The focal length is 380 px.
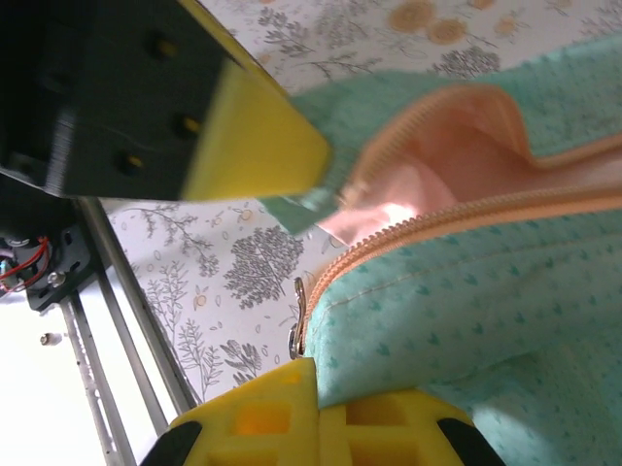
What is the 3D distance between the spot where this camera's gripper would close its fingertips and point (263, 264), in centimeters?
18.0

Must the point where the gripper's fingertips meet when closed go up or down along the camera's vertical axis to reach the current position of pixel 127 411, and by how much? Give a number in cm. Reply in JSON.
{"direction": "down", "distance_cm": 8.6}

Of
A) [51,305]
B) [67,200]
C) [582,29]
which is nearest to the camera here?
[582,29]

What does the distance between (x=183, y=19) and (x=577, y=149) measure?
20.1cm

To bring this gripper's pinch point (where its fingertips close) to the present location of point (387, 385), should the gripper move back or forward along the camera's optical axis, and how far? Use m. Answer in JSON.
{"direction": "back", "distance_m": 0.024}

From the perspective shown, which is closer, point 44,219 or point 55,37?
point 55,37

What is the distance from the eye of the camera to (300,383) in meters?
0.08

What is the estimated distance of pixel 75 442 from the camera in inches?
10.22

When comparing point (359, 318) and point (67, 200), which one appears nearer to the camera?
point (359, 318)

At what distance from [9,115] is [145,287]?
228 mm

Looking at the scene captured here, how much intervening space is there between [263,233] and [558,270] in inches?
8.60

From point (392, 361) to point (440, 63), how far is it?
0.932 ft

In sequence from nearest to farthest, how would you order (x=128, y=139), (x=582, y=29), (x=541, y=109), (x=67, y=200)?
(x=128, y=139) → (x=541, y=109) → (x=582, y=29) → (x=67, y=200)

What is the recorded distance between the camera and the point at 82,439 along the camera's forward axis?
0.848 feet

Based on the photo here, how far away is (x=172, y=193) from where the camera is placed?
9.1cm

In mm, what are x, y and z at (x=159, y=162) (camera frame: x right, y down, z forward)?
(-36, -16, 88)

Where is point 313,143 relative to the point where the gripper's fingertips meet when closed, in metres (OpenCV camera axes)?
(-0.001, -0.060, 0.009)

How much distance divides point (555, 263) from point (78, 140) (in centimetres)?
11.1

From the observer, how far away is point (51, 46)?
8.5cm

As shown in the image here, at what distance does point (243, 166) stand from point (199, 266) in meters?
0.21

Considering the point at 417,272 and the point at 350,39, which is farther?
the point at 350,39

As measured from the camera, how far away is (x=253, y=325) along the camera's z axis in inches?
9.90

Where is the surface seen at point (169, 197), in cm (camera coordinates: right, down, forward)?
(-3.5, -0.8, 9.1)

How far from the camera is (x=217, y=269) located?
0.28 m

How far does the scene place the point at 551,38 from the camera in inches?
10.49

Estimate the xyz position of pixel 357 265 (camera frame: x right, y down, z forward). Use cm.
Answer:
(0.9, 0.7, 8.3)

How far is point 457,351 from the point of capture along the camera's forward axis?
0.231 ft
